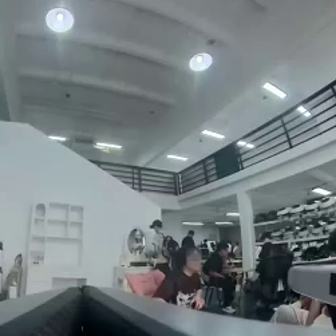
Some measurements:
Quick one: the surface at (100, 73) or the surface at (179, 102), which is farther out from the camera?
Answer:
the surface at (179, 102)
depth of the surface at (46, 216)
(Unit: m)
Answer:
3.05 m
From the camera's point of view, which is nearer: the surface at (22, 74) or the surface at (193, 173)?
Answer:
the surface at (22, 74)
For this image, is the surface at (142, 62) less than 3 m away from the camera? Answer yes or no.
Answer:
no
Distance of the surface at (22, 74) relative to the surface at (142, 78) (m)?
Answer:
3.83 m
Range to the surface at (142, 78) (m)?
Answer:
6.44 m
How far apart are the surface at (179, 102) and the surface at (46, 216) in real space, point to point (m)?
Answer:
6.23 m
